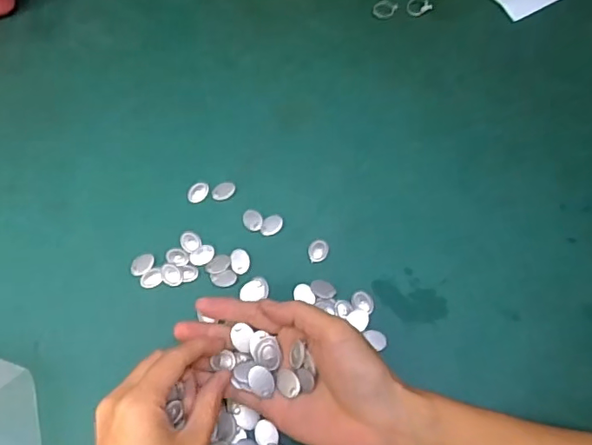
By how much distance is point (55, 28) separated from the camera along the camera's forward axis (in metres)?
0.518

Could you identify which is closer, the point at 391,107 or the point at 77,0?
the point at 391,107

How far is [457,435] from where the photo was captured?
295mm

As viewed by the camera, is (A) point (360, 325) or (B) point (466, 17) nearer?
(A) point (360, 325)

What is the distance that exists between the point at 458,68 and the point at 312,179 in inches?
7.68

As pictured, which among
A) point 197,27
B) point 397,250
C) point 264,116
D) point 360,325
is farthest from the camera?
point 197,27

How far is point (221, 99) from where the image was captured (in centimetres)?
47.6

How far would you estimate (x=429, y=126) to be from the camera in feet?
1.540

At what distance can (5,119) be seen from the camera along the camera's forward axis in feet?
1.526

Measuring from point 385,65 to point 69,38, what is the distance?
30.7 centimetres

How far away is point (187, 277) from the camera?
40.1 centimetres

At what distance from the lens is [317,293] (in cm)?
39.5

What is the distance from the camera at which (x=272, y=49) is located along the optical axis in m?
0.503

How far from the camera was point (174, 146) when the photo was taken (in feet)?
1.494

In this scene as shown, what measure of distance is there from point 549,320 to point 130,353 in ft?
1.012

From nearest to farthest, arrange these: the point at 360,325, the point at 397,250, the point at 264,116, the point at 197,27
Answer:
the point at 360,325
the point at 397,250
the point at 264,116
the point at 197,27

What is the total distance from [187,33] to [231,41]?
0.045 metres

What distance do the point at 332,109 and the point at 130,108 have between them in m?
0.182

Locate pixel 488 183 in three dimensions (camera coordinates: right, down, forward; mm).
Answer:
(164, -33, 448)

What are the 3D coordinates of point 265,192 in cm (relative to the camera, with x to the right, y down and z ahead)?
(-2.5, -2.5, 43.4)

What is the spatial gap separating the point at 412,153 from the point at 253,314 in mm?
210

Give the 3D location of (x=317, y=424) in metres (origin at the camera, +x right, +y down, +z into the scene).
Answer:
(0.013, 0.120, 0.312)

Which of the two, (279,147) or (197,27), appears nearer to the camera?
(279,147)
